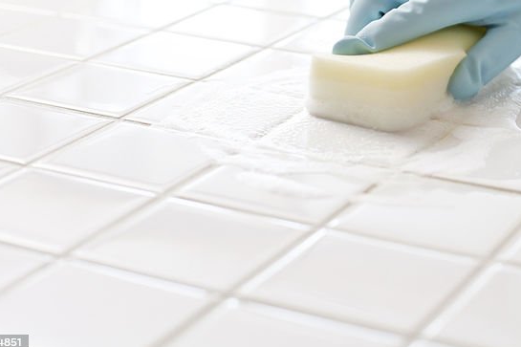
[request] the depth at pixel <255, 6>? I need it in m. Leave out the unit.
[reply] 1.209
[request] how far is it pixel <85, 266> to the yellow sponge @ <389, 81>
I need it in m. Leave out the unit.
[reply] 0.219
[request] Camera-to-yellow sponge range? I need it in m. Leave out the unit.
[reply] 0.988
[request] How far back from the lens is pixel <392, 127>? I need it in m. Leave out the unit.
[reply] 0.994
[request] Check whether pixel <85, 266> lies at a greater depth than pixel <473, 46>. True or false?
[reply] False
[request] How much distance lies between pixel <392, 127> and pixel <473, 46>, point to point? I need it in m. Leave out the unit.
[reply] 0.098
